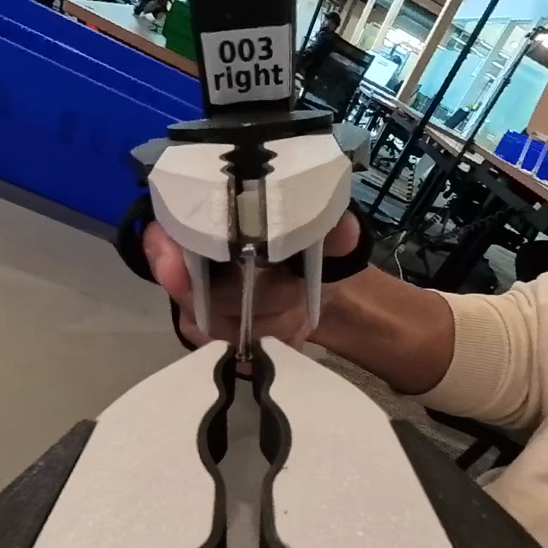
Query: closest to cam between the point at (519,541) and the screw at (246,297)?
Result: the point at (519,541)
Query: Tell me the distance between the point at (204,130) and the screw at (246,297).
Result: 9.6 cm
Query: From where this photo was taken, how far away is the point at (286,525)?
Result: 6.6 cm
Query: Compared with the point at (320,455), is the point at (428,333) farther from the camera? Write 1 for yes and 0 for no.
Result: 1
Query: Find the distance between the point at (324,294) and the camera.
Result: 33.8 cm
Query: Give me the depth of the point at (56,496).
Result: 7.0 cm
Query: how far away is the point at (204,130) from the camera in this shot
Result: 20.6 cm
